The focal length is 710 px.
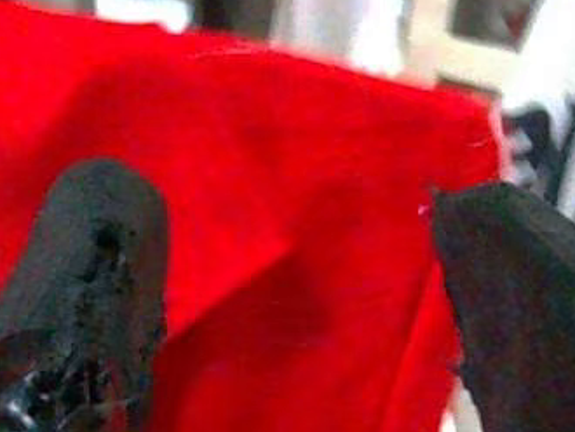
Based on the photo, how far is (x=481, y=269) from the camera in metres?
0.092

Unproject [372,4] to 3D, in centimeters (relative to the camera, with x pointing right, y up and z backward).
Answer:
(5.7, 14.4, -47.2)

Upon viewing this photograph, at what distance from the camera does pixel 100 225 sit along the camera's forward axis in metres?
0.077

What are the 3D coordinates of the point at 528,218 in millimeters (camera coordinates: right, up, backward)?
(28, 0, -85)

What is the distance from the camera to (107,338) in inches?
2.69

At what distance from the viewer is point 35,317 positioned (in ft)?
0.212

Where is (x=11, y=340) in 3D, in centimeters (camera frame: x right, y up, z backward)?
(-2.5, -1.1, -6.3)

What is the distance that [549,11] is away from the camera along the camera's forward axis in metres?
0.587

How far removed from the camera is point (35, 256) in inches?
2.88

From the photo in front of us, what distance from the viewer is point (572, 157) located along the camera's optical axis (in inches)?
22.60

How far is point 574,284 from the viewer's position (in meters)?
0.074

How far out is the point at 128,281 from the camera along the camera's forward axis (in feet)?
0.252
